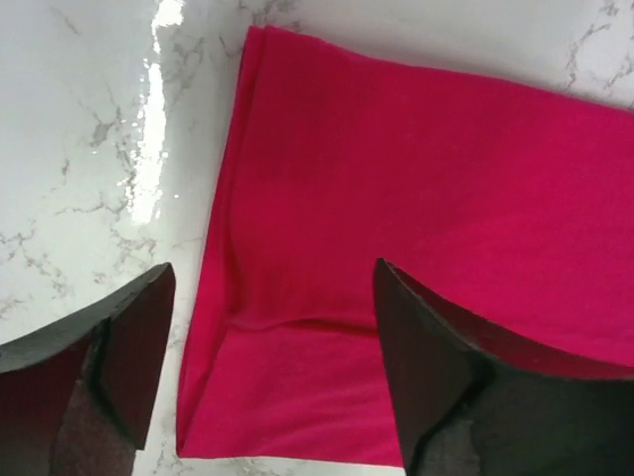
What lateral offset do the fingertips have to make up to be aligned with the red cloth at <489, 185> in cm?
9.5 cm to the right
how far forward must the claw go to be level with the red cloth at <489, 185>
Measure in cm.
5.4 cm
